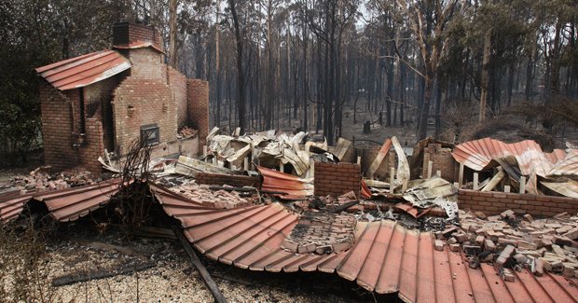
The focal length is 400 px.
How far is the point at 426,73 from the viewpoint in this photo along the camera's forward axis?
19625 millimetres

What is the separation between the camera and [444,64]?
23.0 m

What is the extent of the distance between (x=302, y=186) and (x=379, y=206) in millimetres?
1641

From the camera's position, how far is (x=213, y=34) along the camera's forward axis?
3588cm

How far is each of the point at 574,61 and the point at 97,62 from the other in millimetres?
21000

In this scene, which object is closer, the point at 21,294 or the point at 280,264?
the point at 21,294

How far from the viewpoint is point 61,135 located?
984 cm

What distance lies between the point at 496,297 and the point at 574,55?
20.1 metres

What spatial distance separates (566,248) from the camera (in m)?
5.10

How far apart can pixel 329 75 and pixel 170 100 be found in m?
13.5

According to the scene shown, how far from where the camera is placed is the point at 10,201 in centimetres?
591

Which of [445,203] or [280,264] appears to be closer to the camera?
[280,264]

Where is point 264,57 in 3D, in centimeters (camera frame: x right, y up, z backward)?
(-254, 967, -4128)

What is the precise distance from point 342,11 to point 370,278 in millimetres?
24746

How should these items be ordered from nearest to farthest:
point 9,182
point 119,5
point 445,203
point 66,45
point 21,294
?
1. point 21,294
2. point 445,203
3. point 9,182
4. point 66,45
5. point 119,5

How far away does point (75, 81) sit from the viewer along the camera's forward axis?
9539mm

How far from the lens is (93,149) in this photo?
9.80 meters

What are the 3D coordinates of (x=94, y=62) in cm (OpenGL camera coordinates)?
(-505, 230, -1044)

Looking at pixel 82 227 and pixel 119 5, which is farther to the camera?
pixel 119 5

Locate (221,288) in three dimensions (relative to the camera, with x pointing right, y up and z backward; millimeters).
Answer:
(-710, -1440, -4227)

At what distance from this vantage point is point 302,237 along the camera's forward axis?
197 inches

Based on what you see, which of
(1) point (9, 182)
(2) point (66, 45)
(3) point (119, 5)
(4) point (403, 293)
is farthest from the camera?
(3) point (119, 5)

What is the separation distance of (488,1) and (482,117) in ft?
17.9
